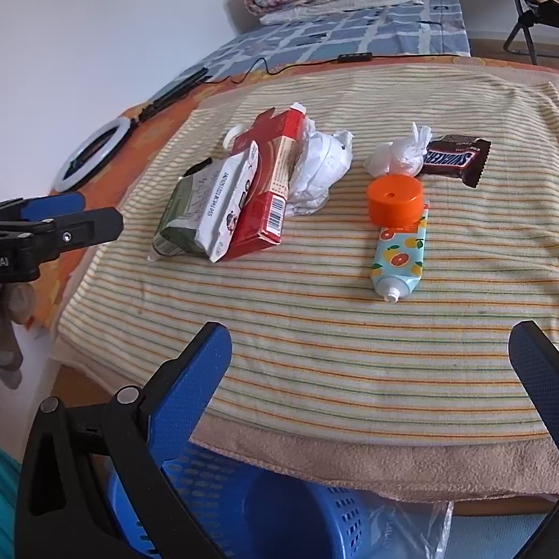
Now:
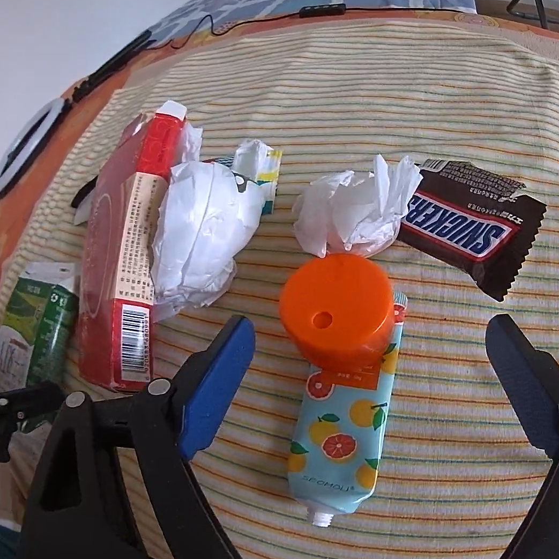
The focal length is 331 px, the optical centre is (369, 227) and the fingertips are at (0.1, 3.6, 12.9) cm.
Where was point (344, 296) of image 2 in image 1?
[399, 186]
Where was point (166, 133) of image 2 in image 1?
[298, 119]
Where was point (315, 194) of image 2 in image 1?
[380, 148]
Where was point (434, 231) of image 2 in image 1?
[440, 163]
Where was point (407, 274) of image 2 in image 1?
[428, 191]
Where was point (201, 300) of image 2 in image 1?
[308, 209]
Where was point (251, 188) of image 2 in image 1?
[347, 149]
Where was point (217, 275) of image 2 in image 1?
[324, 191]
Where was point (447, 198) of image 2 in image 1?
[445, 149]
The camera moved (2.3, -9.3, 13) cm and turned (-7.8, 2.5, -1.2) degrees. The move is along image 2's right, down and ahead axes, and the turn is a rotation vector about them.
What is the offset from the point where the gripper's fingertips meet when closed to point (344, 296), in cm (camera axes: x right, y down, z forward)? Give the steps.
In image 1: (399, 186)
Lens distortion: small
Without the rotation = (399, 186) rotated by (7.8, -2.5, 1.2) degrees = (386, 140)
Disparity in y = 140 − 296 = -156 px
Pixels from centre = 140 − 227 = -87 px
Depth = (focal length × move down − pixels from centre × move ahead) ÷ disparity = (331 × (-9.3) − (-87) × 13) ÷ (-156) = (-3078.3 − (-1131)) ÷ (-156) = -1947.3 ÷ (-156) = 12.5 cm
Right of the camera = (x − centre x) × depth ÷ focal length = (344 − 369) × 12.5 ÷ 331 = -0.9 cm
Down from the camera = (y − centre y) × depth ÷ focal length = (296 − 227) × 12.5 ÷ 331 = 2.6 cm
From the fingertips = (right, down, depth) − fingertips = (-0.9, 2.6, 12.5) − (0.1, 3.6, 12.9) = (-1.0, -1.0, -0.4) cm
Between the fingers? maybe
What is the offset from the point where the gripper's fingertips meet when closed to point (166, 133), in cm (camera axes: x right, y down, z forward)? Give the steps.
In image 1: (298, 119)
Lens distortion: too large to triangulate
Depth ≈ 13.8 cm
Right of the camera ≈ -10.2 cm
Down from the camera ≈ -4.7 cm
From the fingertips = (right, down, depth) − fingertips = (-10.2, -4.7, 13.8) − (0.1, 3.6, 12.9) = (-10.3, -8.3, 0.9) cm
Between the fingers? no
